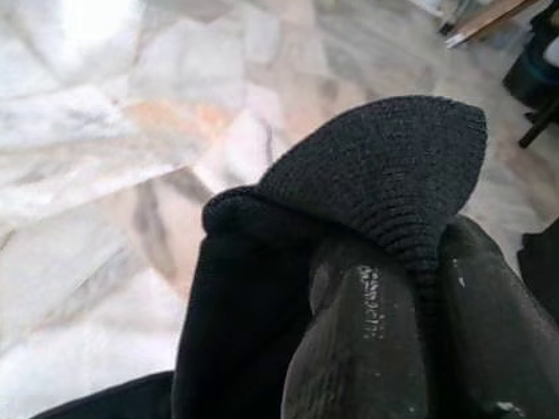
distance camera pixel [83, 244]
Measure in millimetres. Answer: That's 985 millimetres.
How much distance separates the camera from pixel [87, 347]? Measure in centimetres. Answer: About 87.3 centimetres.
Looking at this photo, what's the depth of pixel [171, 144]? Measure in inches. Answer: About 48.3 inches from the camera.
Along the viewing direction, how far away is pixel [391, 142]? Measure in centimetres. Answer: 7.9 centimetres or so.
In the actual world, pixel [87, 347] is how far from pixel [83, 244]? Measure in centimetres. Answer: It comes to 19.8 centimetres.
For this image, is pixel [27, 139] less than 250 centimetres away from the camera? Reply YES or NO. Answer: YES
